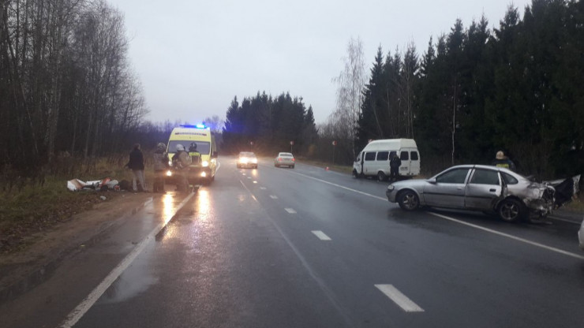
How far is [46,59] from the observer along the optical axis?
22938 mm

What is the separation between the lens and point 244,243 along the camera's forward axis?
927 cm

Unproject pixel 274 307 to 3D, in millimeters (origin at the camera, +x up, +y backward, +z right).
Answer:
(-1589, -5430, -196)

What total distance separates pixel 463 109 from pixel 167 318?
109 ft

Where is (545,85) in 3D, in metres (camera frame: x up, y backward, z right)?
(3.90, -24.44, 12.60)

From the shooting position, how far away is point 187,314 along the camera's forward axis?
17.0 feet

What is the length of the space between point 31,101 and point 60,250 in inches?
646

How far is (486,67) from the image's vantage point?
31453 millimetres

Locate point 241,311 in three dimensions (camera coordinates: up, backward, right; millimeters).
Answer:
(-1589, -5312, -541)

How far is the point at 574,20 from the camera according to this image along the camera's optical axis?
20641 millimetres

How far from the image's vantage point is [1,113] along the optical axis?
16750 mm

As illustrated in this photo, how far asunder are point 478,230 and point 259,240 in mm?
5098

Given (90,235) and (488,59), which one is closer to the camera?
(90,235)

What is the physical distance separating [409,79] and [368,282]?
136ft

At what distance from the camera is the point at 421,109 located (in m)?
38.7

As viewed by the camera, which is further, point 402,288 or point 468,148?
point 468,148

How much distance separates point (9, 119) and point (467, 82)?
28.8 meters

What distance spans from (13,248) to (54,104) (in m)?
17.1

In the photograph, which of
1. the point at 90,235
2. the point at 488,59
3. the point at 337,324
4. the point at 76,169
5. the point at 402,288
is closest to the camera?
the point at 337,324

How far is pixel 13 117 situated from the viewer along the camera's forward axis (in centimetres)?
1877

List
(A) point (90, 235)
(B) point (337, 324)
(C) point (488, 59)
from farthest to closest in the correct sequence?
(C) point (488, 59) → (A) point (90, 235) → (B) point (337, 324)

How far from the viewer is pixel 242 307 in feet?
17.8

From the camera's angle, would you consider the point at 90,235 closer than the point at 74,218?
Yes
